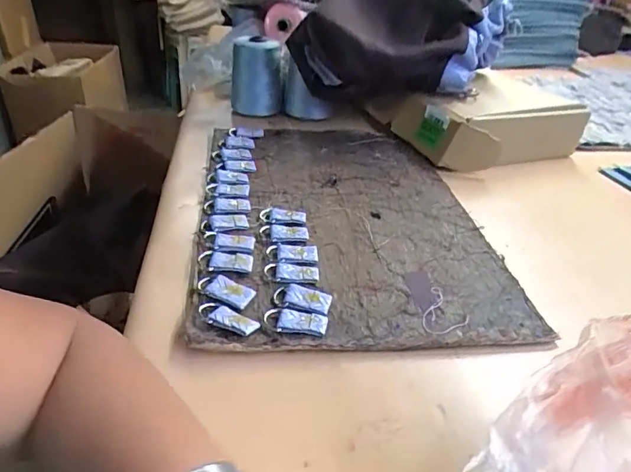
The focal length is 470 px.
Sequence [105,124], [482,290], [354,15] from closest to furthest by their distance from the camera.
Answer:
[482,290], [354,15], [105,124]

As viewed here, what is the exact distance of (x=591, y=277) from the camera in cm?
46.6

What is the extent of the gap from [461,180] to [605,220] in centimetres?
16.8

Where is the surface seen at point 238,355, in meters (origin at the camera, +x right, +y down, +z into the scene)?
(-0.056, 0.088, 0.344)

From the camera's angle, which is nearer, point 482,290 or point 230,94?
point 482,290

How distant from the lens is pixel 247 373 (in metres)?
0.34

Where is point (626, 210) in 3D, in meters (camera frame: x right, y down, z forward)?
(0.371, -0.030, 0.559)

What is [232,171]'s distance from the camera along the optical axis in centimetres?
56.0

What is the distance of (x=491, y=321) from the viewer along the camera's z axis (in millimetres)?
382

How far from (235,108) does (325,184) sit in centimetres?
29.4

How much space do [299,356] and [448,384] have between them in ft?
0.35

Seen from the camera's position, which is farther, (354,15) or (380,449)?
(354,15)

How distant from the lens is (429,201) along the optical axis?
0.54m

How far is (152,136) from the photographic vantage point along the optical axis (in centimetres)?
99.9

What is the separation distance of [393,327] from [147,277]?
0.23 meters

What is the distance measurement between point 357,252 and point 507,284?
0.460 ft

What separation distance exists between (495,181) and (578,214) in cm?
10.3

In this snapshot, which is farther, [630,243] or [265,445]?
[630,243]

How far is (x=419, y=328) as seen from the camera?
37.3 centimetres

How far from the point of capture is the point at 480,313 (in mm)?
388

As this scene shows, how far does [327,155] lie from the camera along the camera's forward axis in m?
0.62

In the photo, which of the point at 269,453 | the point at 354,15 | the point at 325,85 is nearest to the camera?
the point at 269,453

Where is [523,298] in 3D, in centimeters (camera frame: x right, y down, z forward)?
(18.2, 5.5, 41.0)
